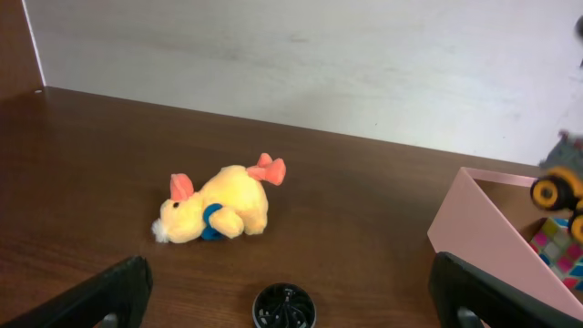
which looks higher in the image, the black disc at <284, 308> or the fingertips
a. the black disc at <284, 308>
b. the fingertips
b

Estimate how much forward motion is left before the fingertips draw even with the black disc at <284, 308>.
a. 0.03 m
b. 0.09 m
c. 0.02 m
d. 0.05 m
b

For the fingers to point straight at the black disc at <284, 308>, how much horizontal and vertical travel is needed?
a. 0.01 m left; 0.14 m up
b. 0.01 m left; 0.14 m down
b

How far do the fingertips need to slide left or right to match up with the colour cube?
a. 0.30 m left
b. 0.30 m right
b

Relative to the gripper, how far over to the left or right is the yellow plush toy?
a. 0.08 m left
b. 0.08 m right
a

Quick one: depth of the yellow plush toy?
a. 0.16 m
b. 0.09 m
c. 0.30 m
c

